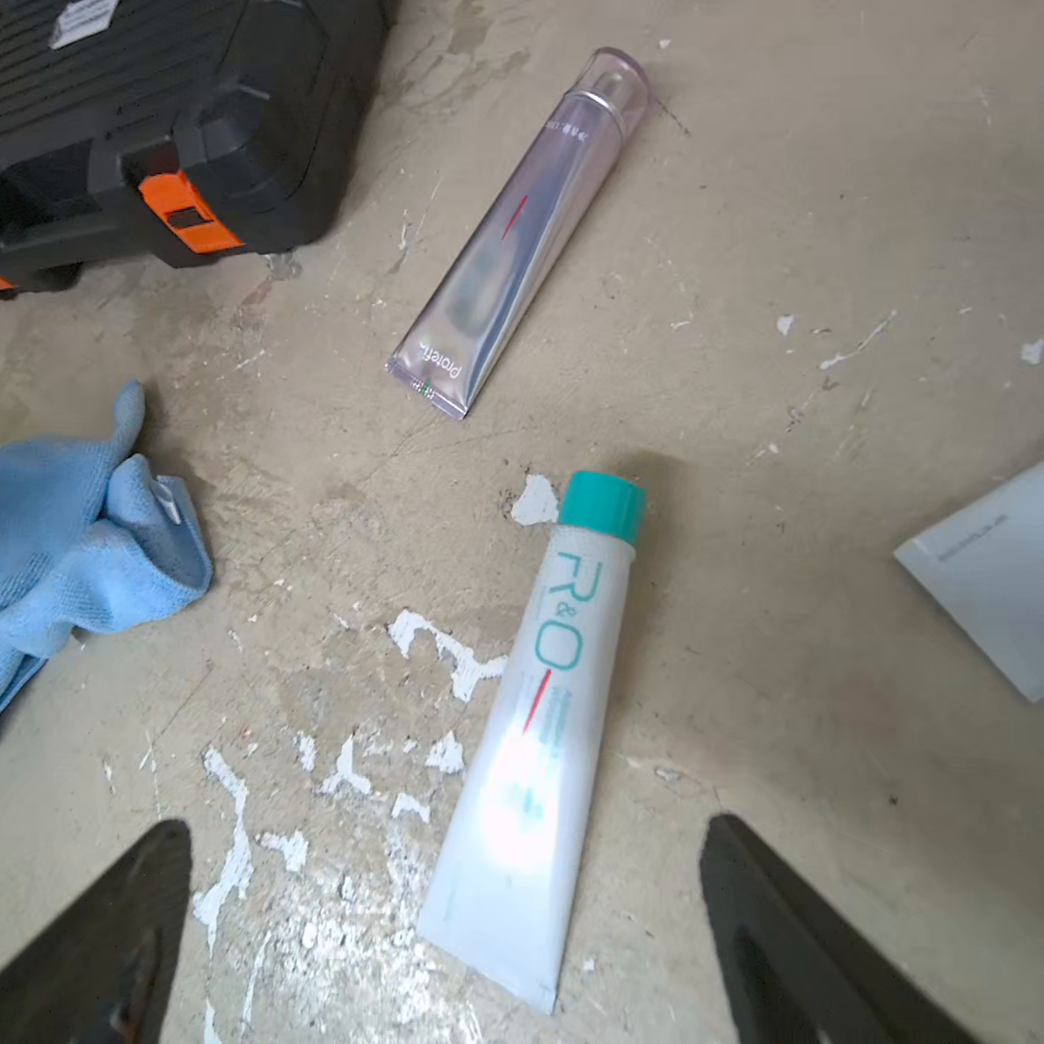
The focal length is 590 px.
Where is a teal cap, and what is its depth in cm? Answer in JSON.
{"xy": [601, 500], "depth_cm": 20.1}
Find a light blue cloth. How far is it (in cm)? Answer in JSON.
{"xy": [74, 544], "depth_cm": 29.1}
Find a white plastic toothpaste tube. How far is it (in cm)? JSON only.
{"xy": [502, 888], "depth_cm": 19.4}
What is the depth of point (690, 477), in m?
0.221
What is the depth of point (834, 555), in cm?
19.4
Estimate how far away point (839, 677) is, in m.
0.184
